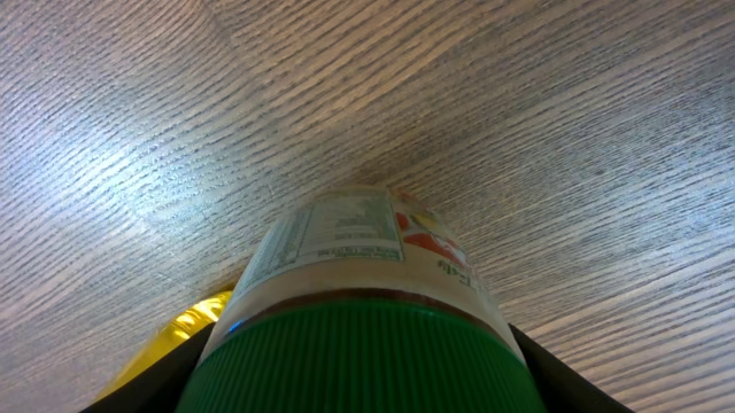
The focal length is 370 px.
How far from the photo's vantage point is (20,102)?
0.15 m

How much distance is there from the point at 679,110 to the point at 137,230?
0.716ft

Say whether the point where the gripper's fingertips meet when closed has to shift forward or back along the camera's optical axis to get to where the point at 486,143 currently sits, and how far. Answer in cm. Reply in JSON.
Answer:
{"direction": "forward", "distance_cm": 4.4}

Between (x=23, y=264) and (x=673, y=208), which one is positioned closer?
(x=673, y=208)

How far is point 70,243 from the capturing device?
0.17 metres

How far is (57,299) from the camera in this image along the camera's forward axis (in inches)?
7.06

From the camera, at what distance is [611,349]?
0.17 m

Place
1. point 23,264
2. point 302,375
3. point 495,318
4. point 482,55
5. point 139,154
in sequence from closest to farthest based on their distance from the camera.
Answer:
point 302,375, point 495,318, point 482,55, point 139,154, point 23,264

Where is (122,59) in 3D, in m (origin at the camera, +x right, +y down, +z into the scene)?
(-0.091, -0.055, 0.139)

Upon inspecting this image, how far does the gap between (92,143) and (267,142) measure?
7.4cm

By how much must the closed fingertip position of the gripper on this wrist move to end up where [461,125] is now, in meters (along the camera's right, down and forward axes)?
(0.036, -0.064, 0.043)

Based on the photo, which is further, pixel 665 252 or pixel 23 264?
pixel 23 264

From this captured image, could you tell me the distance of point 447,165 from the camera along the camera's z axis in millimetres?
143

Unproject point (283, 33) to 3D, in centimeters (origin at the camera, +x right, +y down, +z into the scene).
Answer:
(-2.9, -6.1, 13.2)

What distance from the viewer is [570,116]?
0.438ft

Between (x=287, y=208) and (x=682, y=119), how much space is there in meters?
0.15

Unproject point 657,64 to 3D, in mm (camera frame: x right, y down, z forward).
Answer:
(100, -48, 126)

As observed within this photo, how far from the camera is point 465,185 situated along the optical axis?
0.14 m

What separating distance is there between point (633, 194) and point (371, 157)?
0.332ft

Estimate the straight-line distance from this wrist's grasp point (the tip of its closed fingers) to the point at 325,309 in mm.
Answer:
35

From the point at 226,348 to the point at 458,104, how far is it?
0.11 m

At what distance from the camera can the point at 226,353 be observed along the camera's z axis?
6.3 cm

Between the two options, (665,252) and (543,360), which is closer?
(543,360)

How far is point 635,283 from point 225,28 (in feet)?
0.62

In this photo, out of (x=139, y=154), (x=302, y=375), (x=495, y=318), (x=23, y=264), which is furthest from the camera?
(x=23, y=264)

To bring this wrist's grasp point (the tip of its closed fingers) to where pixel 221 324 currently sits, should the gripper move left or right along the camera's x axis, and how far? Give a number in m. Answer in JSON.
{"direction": "left", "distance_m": 0.028}

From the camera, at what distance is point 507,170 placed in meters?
0.14
